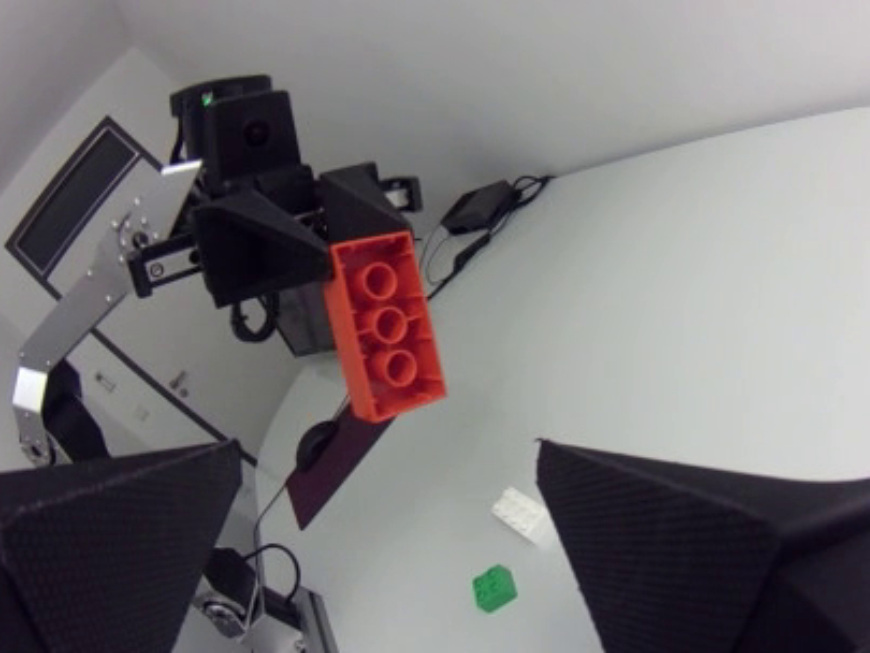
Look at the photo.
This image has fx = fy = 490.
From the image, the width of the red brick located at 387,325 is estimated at 3.6 cm.
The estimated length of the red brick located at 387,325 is 6.5 cm.
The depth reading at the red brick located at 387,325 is 18.2 cm.
